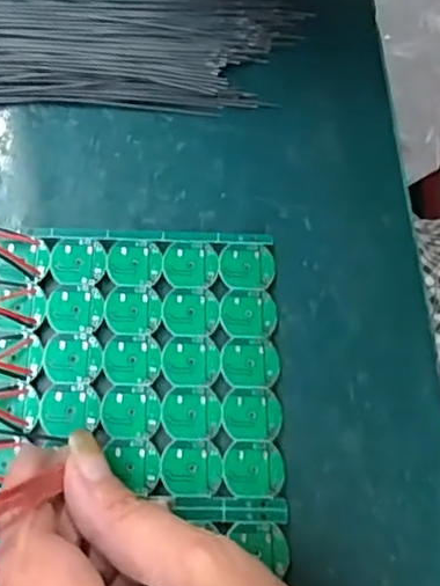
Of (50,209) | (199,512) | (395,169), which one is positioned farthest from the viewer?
(395,169)

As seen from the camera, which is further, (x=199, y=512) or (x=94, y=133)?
(x=94, y=133)

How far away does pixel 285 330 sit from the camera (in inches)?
10.73

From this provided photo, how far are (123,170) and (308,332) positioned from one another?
101 mm

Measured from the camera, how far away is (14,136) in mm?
273

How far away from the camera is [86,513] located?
20.8cm

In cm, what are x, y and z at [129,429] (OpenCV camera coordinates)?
(-3.3, 4.8, 24.8)

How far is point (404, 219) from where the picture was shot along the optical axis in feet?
0.962

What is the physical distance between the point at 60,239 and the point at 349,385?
4.95 inches

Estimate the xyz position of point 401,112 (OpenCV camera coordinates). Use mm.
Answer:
(176, -176, 657)

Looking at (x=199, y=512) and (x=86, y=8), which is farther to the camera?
(x=86, y=8)

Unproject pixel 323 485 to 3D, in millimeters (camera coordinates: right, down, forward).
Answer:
(37, 69, 262)

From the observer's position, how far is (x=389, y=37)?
24.05 inches

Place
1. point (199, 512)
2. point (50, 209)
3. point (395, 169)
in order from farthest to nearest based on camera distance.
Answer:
point (395, 169) → point (50, 209) → point (199, 512)

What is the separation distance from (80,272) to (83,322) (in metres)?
0.019

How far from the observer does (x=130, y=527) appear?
204 millimetres

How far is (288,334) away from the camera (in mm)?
273

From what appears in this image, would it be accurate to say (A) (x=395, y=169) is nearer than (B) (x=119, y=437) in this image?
No

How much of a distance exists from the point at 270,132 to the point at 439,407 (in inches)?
5.09

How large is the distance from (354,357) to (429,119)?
45.2cm

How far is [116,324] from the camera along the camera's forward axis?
256 millimetres

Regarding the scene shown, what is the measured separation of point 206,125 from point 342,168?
6.2cm

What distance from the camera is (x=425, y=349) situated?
0.919 feet
